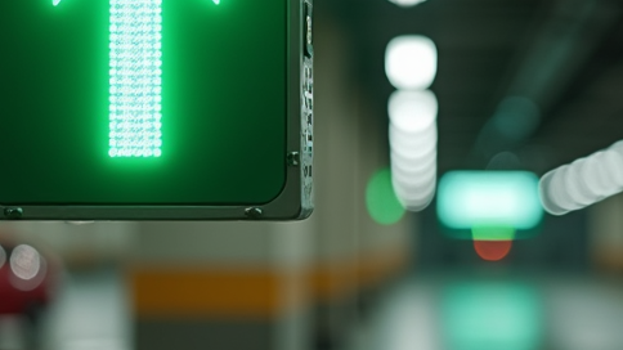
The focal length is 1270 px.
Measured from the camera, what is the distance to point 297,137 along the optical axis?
2405mm

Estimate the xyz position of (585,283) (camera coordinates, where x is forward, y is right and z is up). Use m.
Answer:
(51.35, 11.11, -4.43)

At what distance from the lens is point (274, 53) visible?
240 cm

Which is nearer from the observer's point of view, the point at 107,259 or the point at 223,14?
the point at 223,14

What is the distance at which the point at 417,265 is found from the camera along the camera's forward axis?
72652 millimetres

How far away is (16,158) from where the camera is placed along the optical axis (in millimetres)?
2497

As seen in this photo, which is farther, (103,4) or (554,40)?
(554,40)

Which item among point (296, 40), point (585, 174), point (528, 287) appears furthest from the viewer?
point (585, 174)

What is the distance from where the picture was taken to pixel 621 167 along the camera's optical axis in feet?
160

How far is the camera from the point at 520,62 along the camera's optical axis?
24.2 meters

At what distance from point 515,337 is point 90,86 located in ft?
64.0

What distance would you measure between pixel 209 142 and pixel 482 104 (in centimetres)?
3205

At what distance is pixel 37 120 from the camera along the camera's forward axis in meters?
2.47

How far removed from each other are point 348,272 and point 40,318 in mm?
5359

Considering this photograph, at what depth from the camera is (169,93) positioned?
95.1 inches

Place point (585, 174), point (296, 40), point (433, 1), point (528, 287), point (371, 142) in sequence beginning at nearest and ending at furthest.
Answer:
point (296, 40), point (433, 1), point (371, 142), point (528, 287), point (585, 174)

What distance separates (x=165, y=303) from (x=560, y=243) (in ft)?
212

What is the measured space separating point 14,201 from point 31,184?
5 centimetres

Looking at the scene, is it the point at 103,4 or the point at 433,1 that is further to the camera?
the point at 433,1

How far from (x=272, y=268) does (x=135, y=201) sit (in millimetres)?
8535

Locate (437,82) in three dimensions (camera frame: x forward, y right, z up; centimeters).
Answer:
(2894, 288, 211)

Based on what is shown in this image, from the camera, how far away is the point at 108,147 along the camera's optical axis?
244cm

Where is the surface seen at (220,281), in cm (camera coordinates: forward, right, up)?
(1086, -76, -89)
